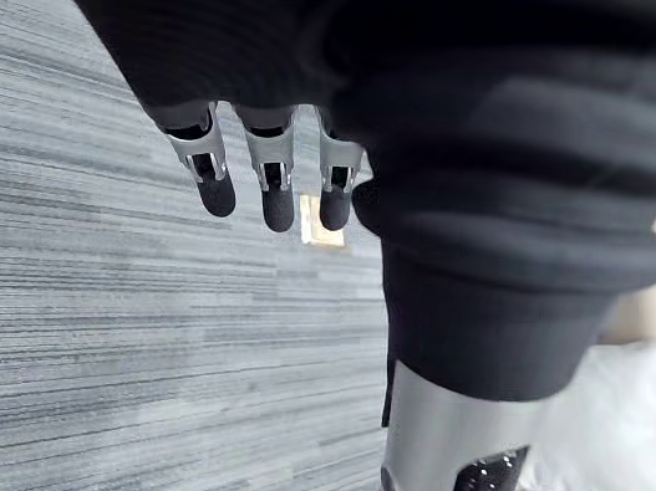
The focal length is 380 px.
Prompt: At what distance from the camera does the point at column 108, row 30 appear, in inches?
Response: 2.8 inches

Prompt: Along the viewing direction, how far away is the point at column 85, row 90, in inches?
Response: 23.3 inches

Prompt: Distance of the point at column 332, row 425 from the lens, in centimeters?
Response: 70.0 centimeters

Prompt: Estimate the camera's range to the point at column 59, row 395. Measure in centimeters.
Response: 49.1 centimeters

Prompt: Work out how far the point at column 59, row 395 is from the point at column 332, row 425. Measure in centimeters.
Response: 43.9 centimeters

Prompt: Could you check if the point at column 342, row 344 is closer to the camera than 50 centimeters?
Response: nope

